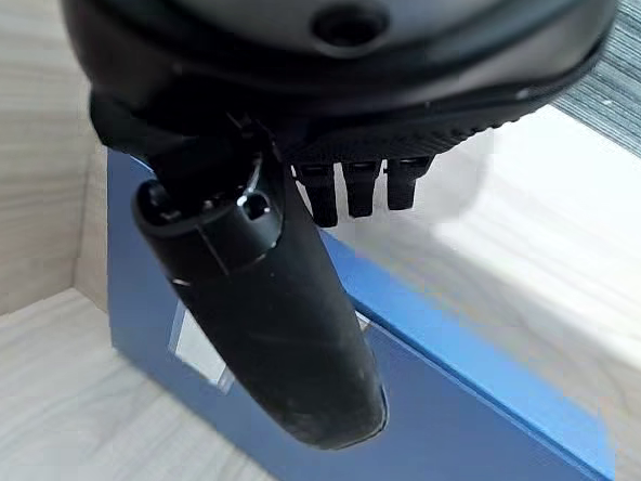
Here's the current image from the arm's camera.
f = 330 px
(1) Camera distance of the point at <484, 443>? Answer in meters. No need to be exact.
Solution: 0.14 m
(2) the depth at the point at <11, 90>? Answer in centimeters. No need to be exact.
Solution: 21 cm
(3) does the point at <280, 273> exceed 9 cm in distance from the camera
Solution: No
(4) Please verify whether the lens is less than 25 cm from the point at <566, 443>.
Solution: Yes
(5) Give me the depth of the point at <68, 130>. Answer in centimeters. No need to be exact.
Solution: 27 cm
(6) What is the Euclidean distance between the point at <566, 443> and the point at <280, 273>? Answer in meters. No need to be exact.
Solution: 0.15 m
